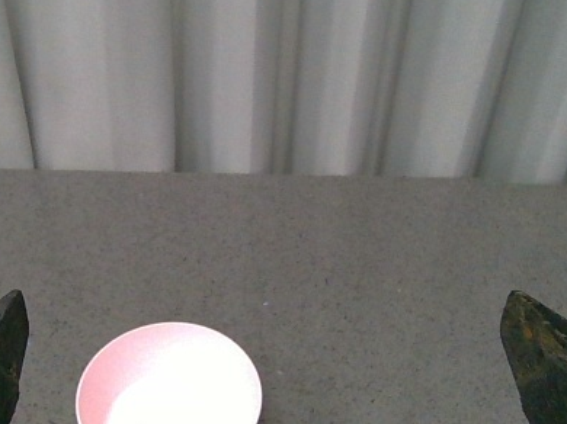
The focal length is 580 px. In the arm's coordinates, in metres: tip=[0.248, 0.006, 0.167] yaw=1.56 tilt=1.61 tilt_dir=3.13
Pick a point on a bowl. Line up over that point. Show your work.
Bowl: at (169, 408)
Where the gripper would land: below the picture
Error right in the picture ≈ -0.039 m
Error up in the picture ≈ 0.213 m
Picture right, in the arm's axes = (cos(yaw), sin(yaw)) = (cos(1.56), sin(1.56)) = (0.011, 1.000)
Picture up, in the arm's axes = (-sin(yaw), cos(yaw)) = (-1.000, 0.011)
Move = error right * picture right + error up * picture up = -0.039 * (0.011, 1.000) + 0.213 * (-1.000, 0.011) = (-0.213, -0.037) m
Goal = tip + move = (0.248, 0.006) + (-0.213, -0.037) = (0.035, -0.031) m
Length of the move = sqrt((-0.213)^2 + (-0.037)^2) = 0.216 m
Lined up before moving (within 0.02 m)? 0.216 >= 0.02, so no
